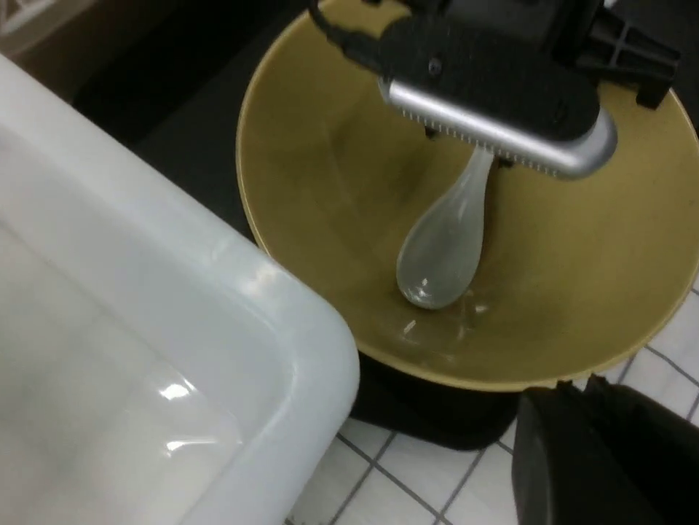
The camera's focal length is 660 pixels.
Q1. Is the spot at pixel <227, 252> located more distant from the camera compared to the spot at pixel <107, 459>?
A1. No.

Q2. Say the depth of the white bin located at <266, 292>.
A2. ~0.214 meters.

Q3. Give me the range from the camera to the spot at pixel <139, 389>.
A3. ~0.340 meters.

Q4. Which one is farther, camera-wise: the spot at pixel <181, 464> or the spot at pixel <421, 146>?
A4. The spot at pixel <421, 146>.

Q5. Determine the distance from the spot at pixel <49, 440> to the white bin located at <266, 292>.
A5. ~0.185 meters.

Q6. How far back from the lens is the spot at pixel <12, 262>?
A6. ~0.360 meters.

